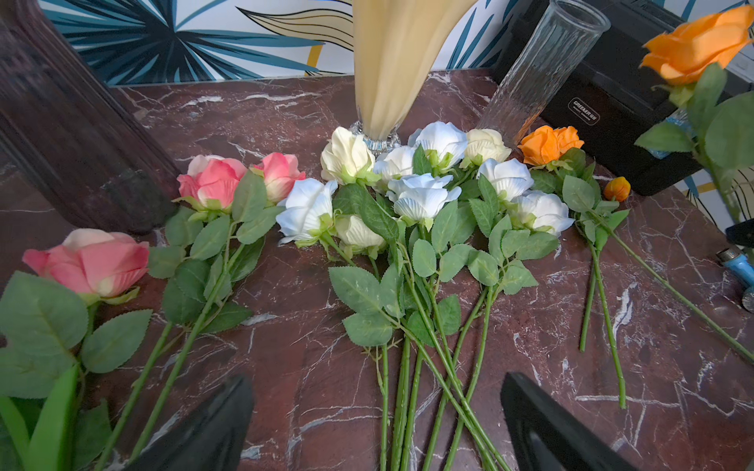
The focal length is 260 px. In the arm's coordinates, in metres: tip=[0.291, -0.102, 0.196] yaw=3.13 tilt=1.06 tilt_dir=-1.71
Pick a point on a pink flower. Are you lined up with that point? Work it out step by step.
Pink flower: pixel (279, 167)
Spot straight below the gripper: (332, 403)
Gap right in the image ≈ -0.087 m
Gap up in the image ≈ 0.221 m
Image right, in the arm's axes = (cos(yaw), sin(yaw)) = (cos(3.13), sin(3.13)) = (-1.000, 0.012)
Image up, in the arm's axes = (-sin(yaw), cos(yaw)) = (-0.012, -1.000)
Move = gap right × image right + gap up × image up = -0.087 × (-1.000, 0.012) + 0.221 × (-0.012, -1.000) = (0.084, -0.222) m
Goal = tip + move = (0.291, -0.102) + (0.084, -0.222) = (0.375, -0.324) m
Distance to move = √(0.084² + (-0.222)²) = 0.237 m
Lined up (within 0.02 m)? 0.237 ≥ 0.02, so no
